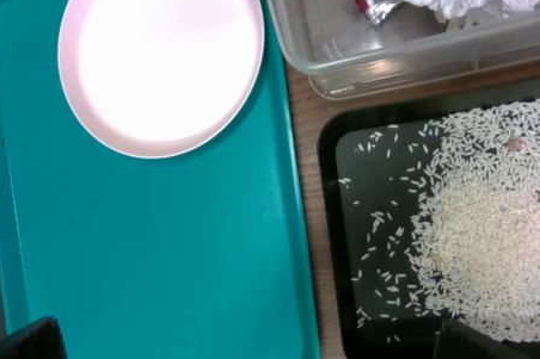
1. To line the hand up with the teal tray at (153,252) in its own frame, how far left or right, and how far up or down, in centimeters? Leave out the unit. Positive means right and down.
[-8.6, 11.8]
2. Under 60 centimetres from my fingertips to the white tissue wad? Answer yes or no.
Yes
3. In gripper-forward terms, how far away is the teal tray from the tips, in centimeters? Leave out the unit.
22.4
